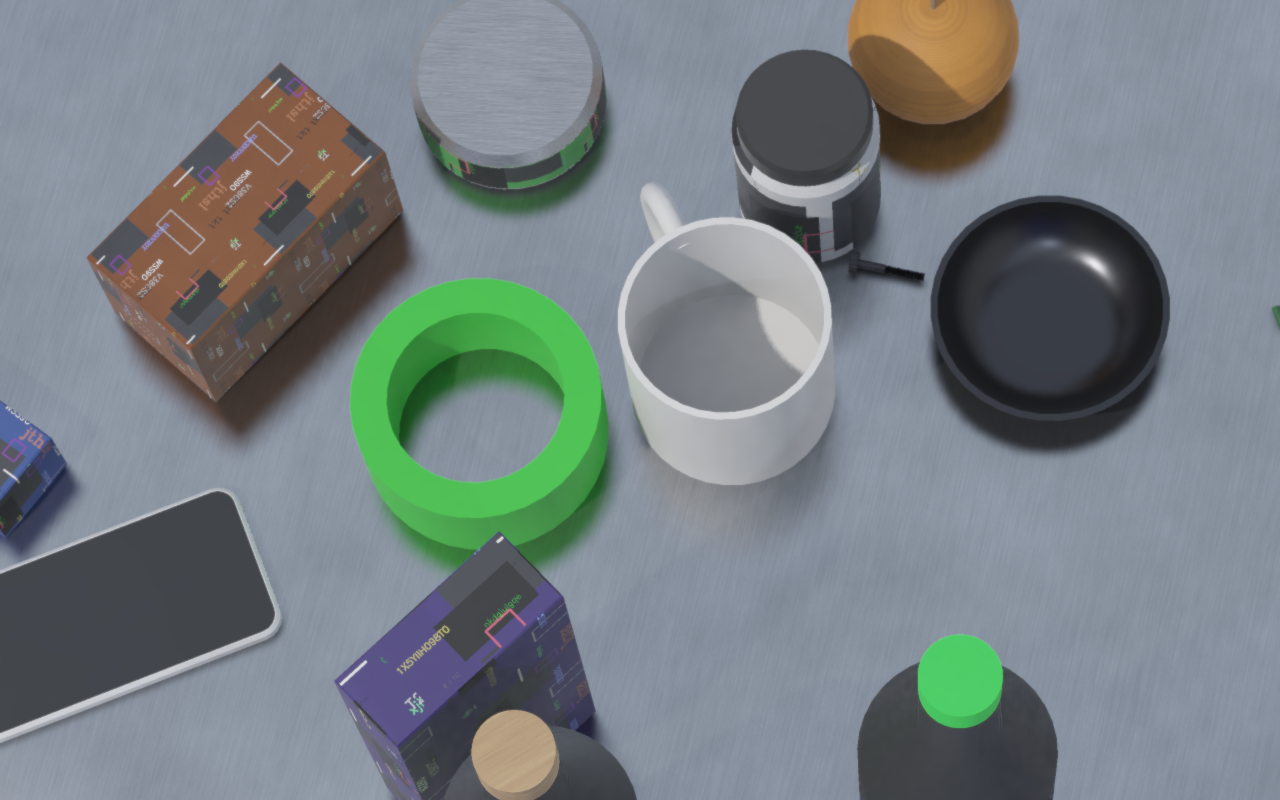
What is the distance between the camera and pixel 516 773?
1.56 meters

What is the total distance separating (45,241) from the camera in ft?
6.43

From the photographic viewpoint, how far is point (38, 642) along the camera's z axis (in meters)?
1.89

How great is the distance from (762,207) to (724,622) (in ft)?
0.58

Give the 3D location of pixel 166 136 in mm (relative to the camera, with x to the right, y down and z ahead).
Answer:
(-212, -118, 1972)

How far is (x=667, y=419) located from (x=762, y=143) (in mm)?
122

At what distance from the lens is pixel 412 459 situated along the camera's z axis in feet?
6.13

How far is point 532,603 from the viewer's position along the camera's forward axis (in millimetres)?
1704

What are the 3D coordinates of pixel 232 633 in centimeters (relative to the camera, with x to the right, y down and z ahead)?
(-17.5, 10.0, 188.9)

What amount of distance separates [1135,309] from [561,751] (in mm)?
400

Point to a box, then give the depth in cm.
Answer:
[247, 231], 187.7 cm

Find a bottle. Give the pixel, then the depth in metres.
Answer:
[957, 731], 1.582 metres

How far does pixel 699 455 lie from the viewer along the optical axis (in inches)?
73.68

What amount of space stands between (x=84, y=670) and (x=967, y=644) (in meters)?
0.48

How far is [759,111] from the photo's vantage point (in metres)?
1.84

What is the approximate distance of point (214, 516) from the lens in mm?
1906
